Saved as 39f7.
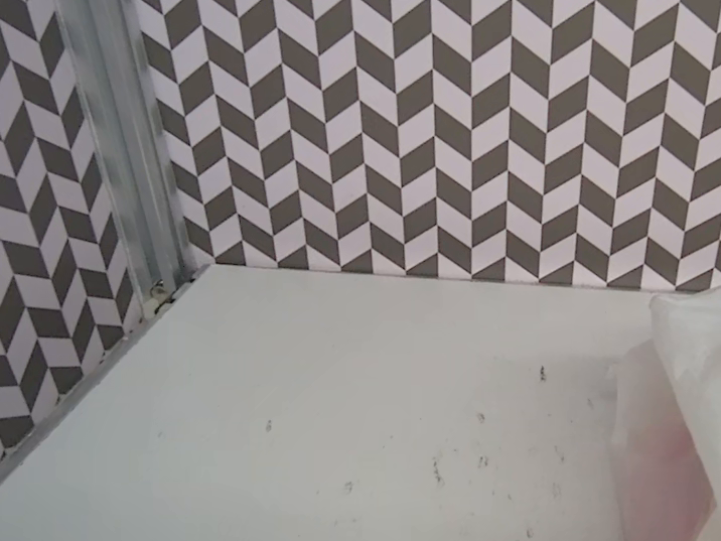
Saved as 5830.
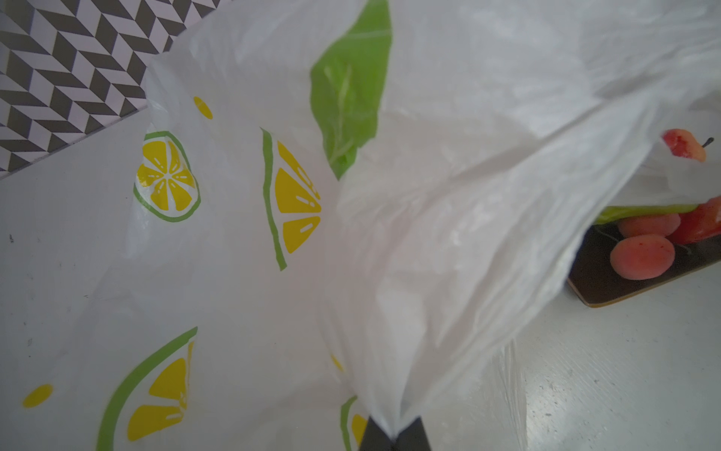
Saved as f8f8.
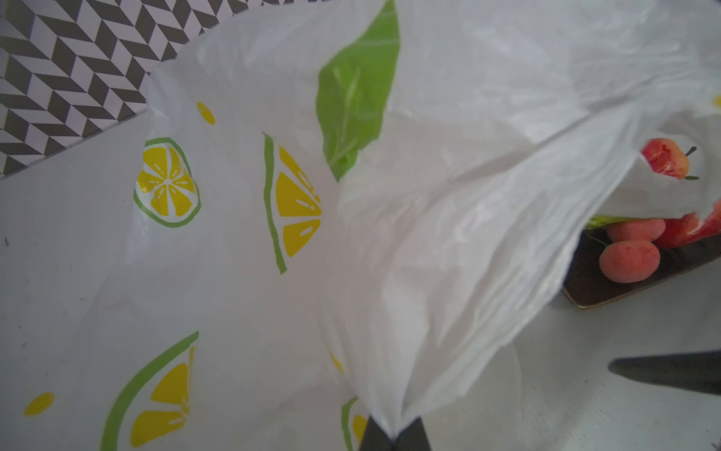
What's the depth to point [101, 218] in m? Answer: 0.294 meters
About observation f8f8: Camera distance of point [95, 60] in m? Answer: 0.335 meters
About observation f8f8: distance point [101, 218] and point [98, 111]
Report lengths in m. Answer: 0.181 meters
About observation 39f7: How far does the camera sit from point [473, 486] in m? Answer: 0.303 meters
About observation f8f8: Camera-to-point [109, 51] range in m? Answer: 0.336 meters
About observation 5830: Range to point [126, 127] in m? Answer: 0.376 meters
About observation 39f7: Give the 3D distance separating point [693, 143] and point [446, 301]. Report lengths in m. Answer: 0.191 meters
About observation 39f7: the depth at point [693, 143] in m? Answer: 0.423 meters
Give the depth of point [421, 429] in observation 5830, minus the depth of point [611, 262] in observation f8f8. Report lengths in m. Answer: -0.155 meters
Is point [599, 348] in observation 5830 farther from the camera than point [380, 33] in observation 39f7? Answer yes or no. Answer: No
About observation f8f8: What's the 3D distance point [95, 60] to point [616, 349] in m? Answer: 0.679 meters
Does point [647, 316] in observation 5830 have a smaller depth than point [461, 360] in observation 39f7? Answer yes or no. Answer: Yes
